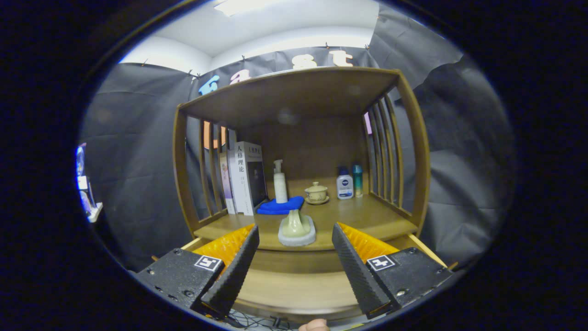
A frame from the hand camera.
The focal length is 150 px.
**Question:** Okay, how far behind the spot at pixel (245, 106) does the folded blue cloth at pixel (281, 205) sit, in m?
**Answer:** 0.096 metres.

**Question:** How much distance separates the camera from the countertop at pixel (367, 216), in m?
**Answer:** Somewhere near 0.346 metres.

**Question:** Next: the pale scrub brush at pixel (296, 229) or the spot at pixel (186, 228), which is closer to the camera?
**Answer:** I'd say the pale scrub brush at pixel (296, 229).

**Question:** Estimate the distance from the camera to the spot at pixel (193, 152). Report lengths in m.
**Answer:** Maybe 1.012 metres.

